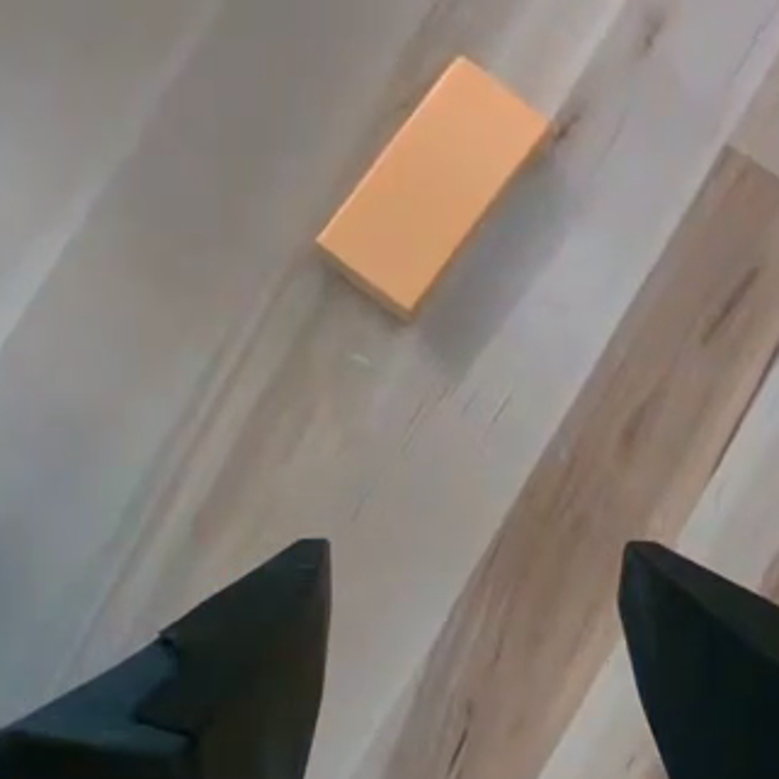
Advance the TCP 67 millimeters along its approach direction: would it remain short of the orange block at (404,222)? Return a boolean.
true
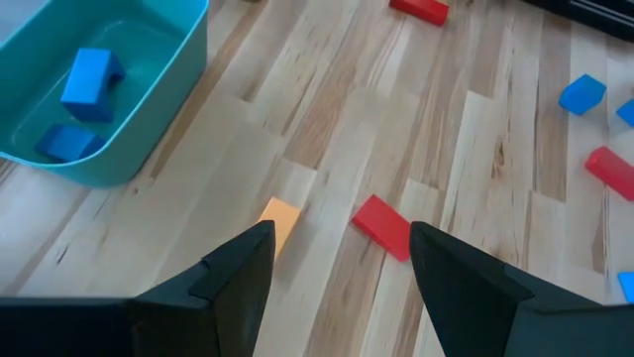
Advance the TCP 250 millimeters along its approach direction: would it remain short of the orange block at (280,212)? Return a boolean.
false
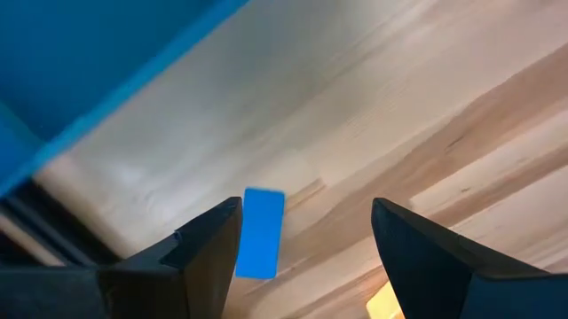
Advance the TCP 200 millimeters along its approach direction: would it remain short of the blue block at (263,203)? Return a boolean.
false
